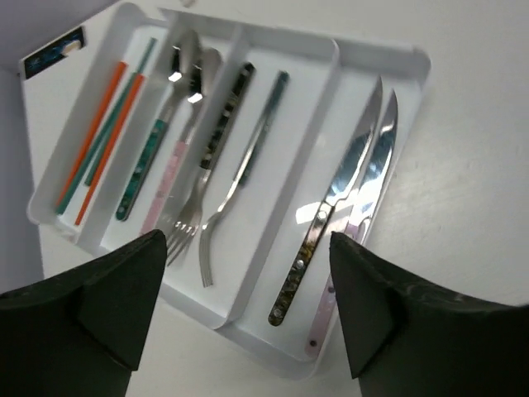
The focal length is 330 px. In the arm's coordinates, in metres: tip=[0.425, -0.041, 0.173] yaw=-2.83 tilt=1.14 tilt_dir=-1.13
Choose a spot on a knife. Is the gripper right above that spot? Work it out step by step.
Knife: at (344, 179)
Where the gripper would land: (298, 257)
Error right in the picture: about 0.044 m
Error up in the picture: about 0.067 m
Picture right, in the arm's axes = (cos(yaw), sin(yaw)) = (cos(-2.83), sin(-2.83)) = (-0.952, -0.307)
Picture up, in the arm's axes = (-sin(yaw), cos(yaw)) = (0.307, -0.952)
Move = error right * picture right + error up * picture up = 0.044 * (-0.952, -0.307) + 0.067 * (0.307, -0.952) = (-0.021, -0.077) m
New position = tip + move = (0.425, -0.041) + (-0.021, -0.077) = (0.404, -0.118) m
Length of the move = sqrt((-0.021)^2 + (-0.077)^2) = 0.080 m
Lined up (within 0.02 m)? 0.080 >= 0.02, so no
